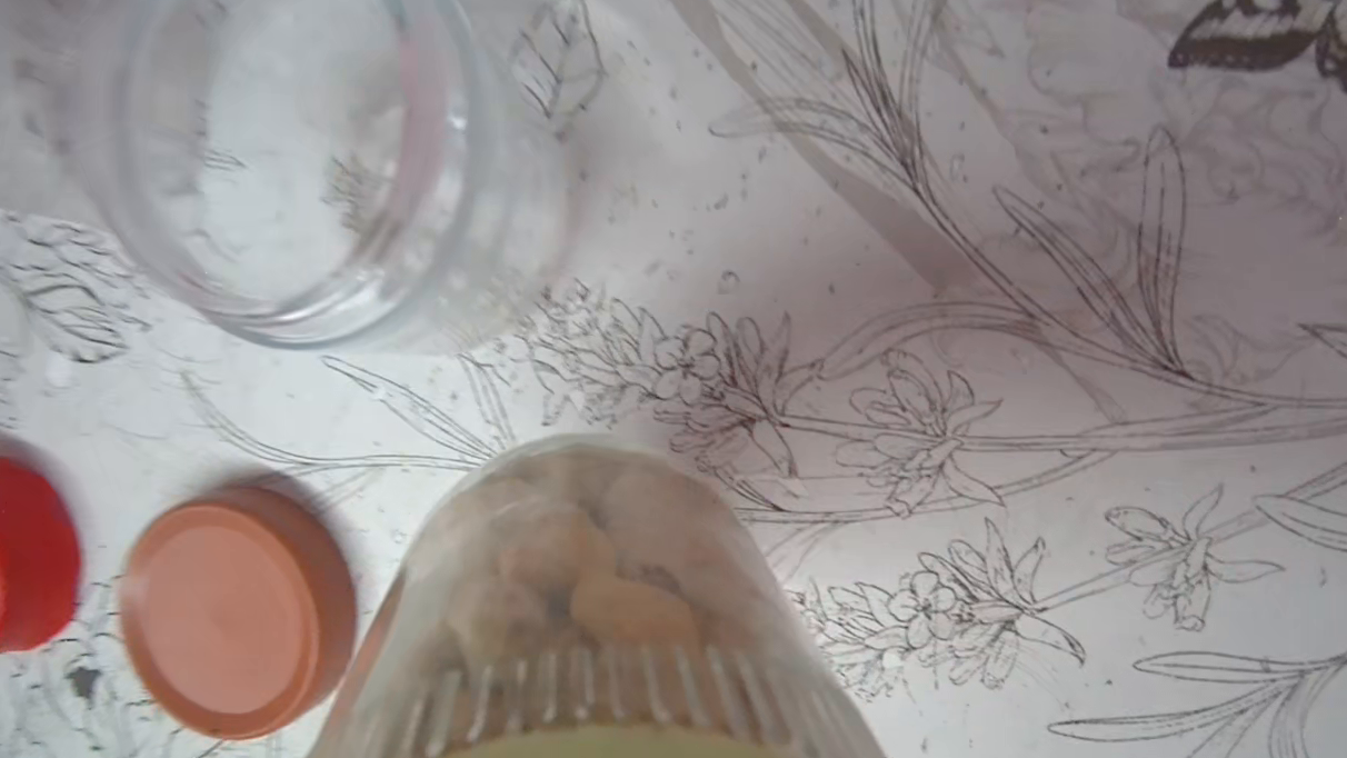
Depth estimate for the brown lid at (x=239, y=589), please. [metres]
0.258 metres.
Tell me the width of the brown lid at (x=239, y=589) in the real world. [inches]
About 3.3 inches.
